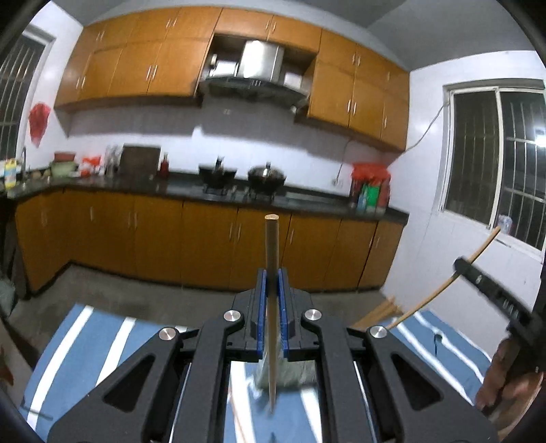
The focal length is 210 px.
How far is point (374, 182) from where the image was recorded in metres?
1.935

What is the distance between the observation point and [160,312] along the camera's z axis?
3.940 feet

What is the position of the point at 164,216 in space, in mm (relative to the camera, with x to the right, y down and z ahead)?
(-743, -32, 1322)

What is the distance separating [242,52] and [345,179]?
5.329 feet

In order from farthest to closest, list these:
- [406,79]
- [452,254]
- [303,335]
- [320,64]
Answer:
[406,79] → [320,64] → [452,254] → [303,335]

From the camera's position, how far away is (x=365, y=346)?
61 mm

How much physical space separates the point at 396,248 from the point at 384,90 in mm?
1599

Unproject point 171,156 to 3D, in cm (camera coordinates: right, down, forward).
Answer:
(-93.1, -59.5, 173.1)

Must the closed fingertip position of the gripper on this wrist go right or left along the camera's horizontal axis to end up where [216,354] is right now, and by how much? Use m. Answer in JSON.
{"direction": "left", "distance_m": 0.017}

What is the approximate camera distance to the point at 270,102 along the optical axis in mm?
1717

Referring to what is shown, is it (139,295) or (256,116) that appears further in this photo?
(256,116)

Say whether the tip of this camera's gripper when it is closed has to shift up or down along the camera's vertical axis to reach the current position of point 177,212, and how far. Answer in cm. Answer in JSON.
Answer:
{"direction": "up", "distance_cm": 9.6}

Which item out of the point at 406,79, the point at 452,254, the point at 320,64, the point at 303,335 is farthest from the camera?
the point at 406,79

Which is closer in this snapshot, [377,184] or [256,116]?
[256,116]

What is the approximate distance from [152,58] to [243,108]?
0.990 meters

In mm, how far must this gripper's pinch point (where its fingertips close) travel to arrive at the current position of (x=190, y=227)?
1373

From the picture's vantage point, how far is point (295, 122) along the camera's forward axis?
1854 mm

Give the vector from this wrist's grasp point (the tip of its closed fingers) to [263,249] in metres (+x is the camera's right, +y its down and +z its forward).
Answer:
(-0.065, 0.177, 1.413)

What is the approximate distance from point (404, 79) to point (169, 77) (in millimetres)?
2304

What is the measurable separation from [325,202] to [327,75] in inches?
46.50

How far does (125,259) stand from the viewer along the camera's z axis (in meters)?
1.338

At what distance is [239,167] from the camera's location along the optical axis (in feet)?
6.211

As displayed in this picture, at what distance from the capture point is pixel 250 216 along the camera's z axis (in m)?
1.450

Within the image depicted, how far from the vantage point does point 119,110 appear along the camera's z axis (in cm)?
146.9

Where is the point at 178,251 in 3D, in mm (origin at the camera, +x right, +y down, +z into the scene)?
(-679, 224, 1417)

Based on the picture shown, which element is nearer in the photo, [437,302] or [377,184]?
[437,302]

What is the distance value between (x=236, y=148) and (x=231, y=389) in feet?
6.063
